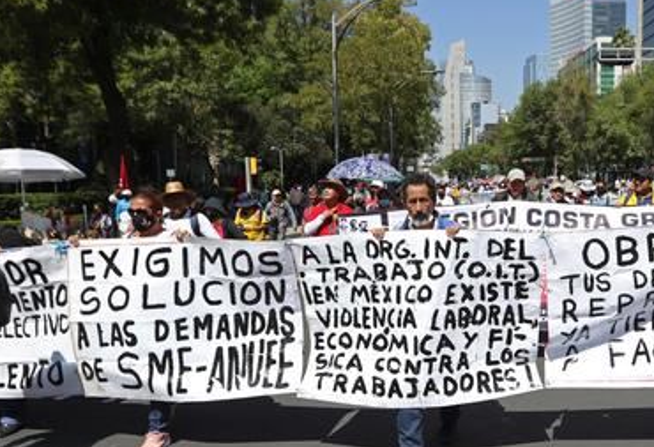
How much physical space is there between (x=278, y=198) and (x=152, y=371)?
38.6 feet

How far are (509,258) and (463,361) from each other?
674 mm

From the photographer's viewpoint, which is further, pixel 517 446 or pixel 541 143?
pixel 541 143

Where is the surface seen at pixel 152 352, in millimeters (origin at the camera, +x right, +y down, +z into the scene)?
(-1099, 815, 4359)

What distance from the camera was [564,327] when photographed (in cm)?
413

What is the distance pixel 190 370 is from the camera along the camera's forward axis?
4327mm

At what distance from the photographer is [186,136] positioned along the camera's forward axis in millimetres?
31942

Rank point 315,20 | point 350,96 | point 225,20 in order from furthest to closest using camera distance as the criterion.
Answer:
point 315,20, point 350,96, point 225,20

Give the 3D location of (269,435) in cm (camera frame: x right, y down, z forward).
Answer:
(-38, 141, 458)

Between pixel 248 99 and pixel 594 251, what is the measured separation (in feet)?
109

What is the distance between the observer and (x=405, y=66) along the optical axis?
33.9m

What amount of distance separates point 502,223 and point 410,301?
10.4ft

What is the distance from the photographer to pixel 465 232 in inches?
158

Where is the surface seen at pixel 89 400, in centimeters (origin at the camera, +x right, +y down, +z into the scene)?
(-187, 139, 545)

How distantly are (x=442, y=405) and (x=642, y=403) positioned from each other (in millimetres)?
1771

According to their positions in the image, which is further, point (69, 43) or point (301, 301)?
point (69, 43)

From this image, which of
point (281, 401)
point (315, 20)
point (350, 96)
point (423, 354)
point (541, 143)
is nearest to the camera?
point (423, 354)

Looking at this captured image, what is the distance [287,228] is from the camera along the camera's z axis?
1871 centimetres

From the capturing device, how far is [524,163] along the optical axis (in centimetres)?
7344

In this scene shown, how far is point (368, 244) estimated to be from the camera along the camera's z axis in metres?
4.11

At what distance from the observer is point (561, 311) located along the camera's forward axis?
13.6ft

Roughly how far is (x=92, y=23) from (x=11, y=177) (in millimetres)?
3944

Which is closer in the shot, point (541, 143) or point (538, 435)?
point (538, 435)
